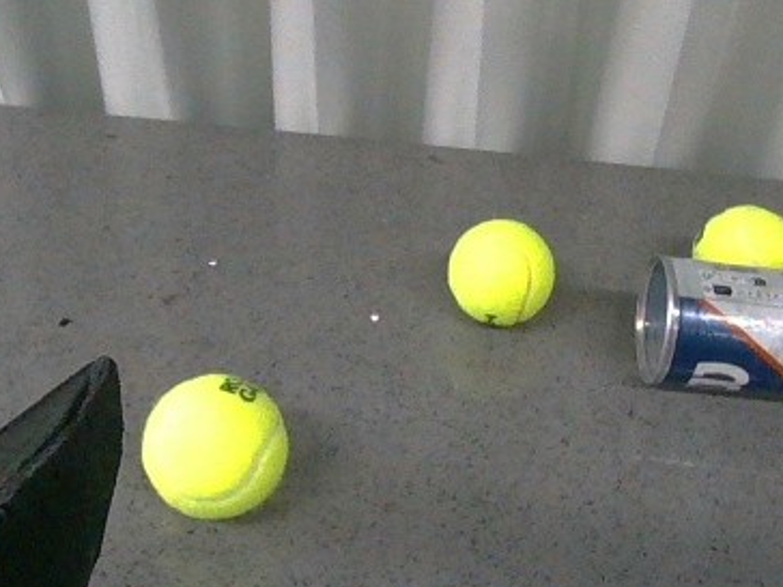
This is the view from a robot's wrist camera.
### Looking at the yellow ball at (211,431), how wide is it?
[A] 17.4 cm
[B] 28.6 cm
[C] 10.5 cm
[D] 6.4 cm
[D]

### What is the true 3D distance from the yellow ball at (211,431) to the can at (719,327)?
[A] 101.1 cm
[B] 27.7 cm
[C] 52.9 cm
[B]

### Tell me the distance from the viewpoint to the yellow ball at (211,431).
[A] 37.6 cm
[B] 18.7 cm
[A]

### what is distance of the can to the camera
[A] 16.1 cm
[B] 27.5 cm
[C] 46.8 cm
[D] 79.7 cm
[C]

